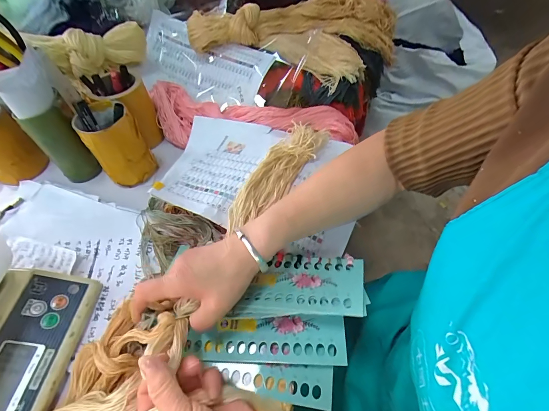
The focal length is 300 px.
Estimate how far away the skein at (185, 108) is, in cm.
56.7
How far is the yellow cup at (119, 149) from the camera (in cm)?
49.5
